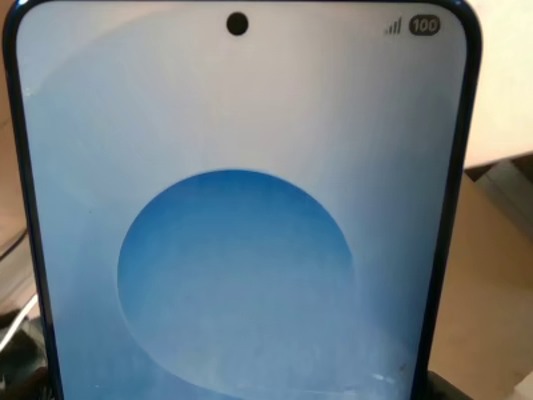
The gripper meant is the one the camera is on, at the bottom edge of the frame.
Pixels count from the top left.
Query: Distance of the phone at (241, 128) from the gripper fingertips? In inches, please. Reply in plain English.
Result: Measured from the fingertips, the phone is 2.3in away.
